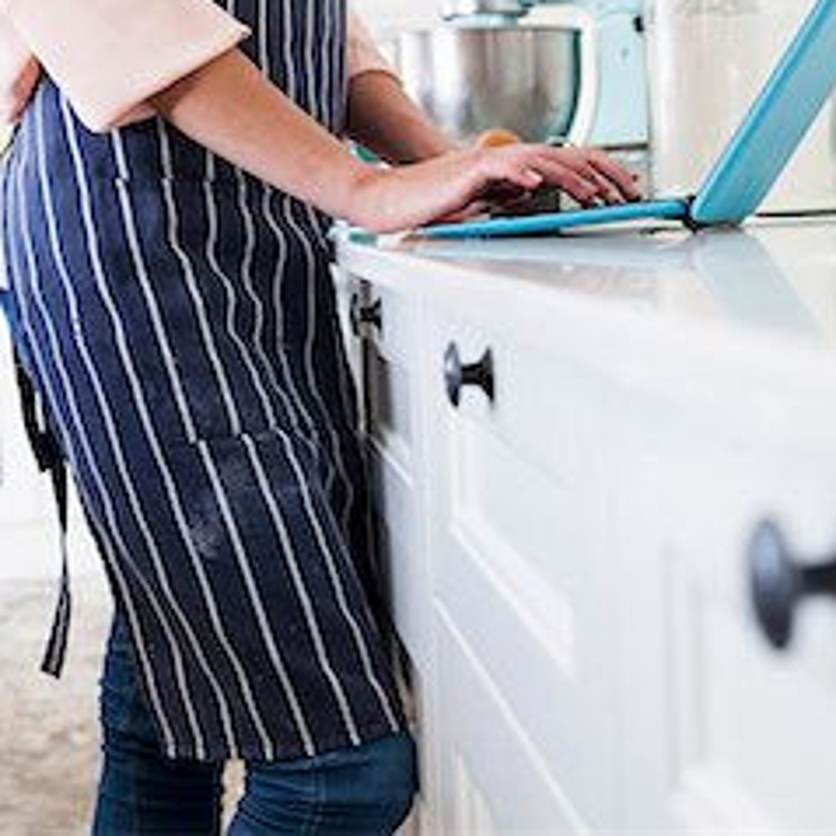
### Measure how far the utensil container at column 736, row 57 and the stand mixer at column 529, row 54 are from each other.
0.34 m

### Compare the apron waist tie at column 57, row 477 with the stand mixer at column 529, row 54: which one is closer to the camera?
The apron waist tie

